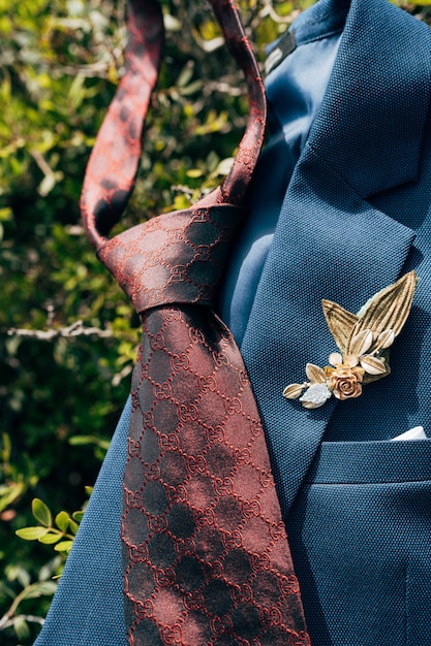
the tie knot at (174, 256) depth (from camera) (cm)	33.0
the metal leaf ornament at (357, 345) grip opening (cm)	3.5
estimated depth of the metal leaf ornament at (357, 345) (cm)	31.4
